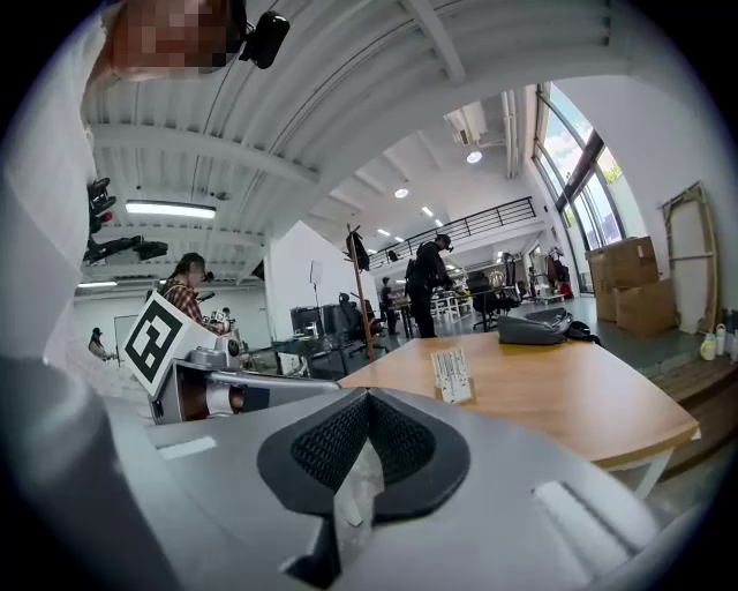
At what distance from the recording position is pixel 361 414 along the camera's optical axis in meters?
0.090

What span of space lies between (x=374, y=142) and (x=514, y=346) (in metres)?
2.088

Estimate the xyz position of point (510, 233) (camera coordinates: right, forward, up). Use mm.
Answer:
(4715, 4712, 2201)

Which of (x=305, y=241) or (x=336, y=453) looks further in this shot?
(x=305, y=241)

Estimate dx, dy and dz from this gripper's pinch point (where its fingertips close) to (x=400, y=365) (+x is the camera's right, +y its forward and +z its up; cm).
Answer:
(15.5, 69.0, -26.3)

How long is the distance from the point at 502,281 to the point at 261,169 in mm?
2984

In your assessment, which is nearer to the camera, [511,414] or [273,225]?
[511,414]

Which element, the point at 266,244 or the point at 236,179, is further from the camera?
the point at 266,244

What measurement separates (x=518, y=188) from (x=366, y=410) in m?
7.460

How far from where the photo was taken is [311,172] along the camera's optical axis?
6.091 ft

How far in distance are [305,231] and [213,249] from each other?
209.3 centimetres

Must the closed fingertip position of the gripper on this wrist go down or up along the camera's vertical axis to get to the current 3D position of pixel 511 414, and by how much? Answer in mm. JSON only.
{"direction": "down", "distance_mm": 191}

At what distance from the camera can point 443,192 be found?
5.499 metres

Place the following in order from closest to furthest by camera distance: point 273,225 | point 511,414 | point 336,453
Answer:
point 336,453
point 511,414
point 273,225

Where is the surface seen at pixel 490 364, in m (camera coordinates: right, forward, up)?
(0.453, 0.554, -0.243)

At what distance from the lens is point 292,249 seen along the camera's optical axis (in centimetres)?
335.3

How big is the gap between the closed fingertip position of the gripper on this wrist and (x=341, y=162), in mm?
2289

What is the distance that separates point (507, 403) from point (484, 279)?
3471mm

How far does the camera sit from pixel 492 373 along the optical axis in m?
0.481

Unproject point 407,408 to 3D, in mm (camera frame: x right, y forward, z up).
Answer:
(18, 75, -52)

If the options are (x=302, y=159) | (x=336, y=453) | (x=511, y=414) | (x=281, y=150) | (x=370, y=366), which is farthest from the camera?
(x=302, y=159)

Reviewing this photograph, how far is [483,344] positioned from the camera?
2.596 ft

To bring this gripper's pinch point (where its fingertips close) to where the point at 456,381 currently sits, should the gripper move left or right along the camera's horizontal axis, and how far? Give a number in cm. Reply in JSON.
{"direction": "right", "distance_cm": 22.7}

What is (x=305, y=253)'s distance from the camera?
3650 mm

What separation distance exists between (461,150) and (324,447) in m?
6.726

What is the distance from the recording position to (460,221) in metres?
5.795

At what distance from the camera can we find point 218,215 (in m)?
2.115
